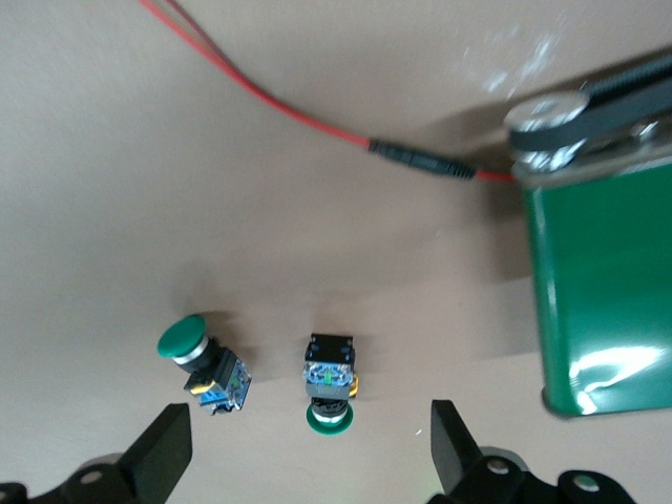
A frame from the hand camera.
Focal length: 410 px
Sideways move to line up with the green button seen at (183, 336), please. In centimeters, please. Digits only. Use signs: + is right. -10.4
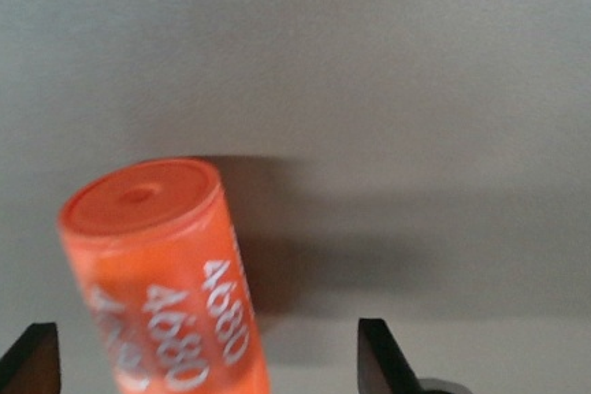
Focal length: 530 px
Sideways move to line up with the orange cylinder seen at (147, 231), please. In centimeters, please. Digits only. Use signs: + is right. -1.3
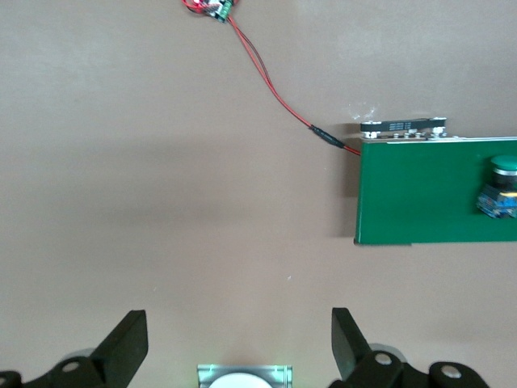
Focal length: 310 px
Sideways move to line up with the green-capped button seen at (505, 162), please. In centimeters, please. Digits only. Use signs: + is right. +32.4
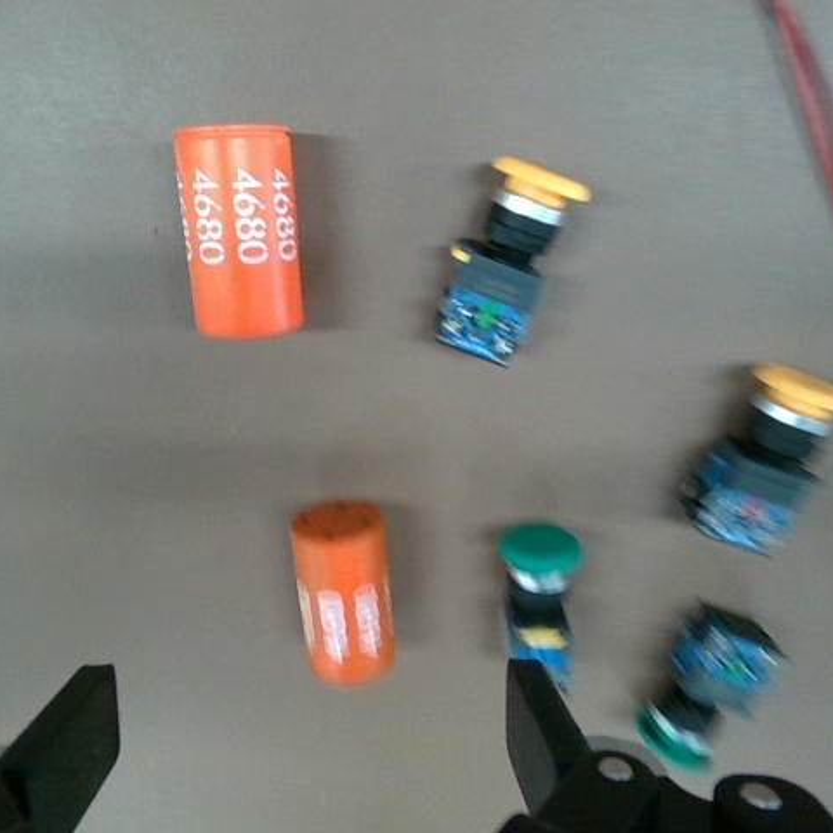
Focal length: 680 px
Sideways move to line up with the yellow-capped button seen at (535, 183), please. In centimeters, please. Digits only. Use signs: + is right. +7.8
